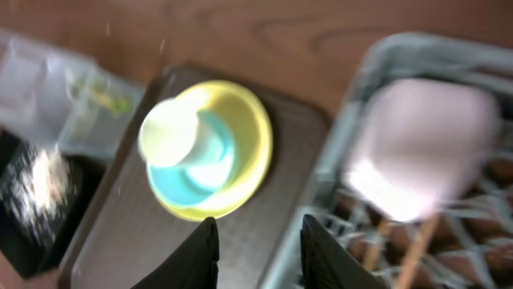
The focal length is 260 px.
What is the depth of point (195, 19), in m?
0.43
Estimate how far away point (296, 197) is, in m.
0.31
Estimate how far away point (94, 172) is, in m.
0.41
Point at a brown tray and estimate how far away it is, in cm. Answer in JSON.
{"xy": [129, 235], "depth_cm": 38.3}
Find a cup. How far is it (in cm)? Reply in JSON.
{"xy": [180, 141], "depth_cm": 27.7}
